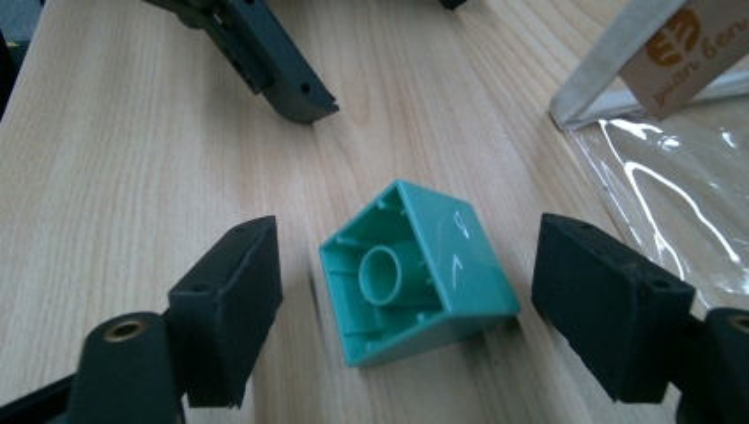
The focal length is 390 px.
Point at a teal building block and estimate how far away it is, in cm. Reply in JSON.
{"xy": [416, 269], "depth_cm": 8.4}
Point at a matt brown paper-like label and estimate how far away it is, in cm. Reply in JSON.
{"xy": [686, 57], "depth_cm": 9.1}
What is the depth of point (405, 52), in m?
0.154
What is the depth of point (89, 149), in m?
0.130
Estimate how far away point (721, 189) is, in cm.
11.8
